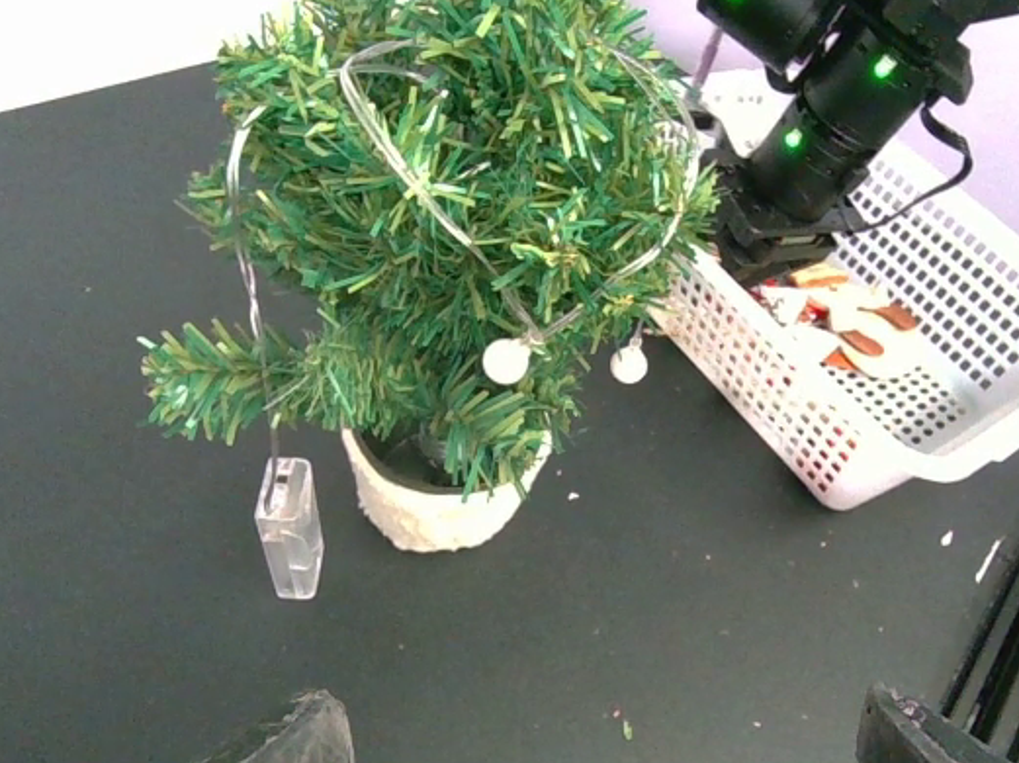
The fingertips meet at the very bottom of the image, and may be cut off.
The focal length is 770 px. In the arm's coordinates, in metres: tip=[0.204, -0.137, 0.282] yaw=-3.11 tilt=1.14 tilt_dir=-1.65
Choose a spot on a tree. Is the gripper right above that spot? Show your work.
Tree: at (527, 122)
Spot straight below the gripper: below the image
Error right in the image ≈ -0.020 m
Error up in the image ≈ 0.190 m
Image right, in the arm's axes = (cos(yaw), sin(yaw)) = (cos(-3.11), sin(-3.11)) = (-1.000, -0.032)
Image up, in the arm's axes = (-sin(yaw), cos(yaw)) = (0.032, -1.000)
Move = error right × image right + error up × image up = -0.020 × (-1.000, -0.032) + 0.190 × (0.032, -1.000) = (0.026, -0.189) m
Goal = tip + move = (0.204, -0.137) + (0.026, -0.189) = (0.230, -0.326) m
Length of the move = √(0.026² + (-0.189)²) = 0.191 m
Lined up (within 0.02 m)? 0.191 ≥ 0.02, so no
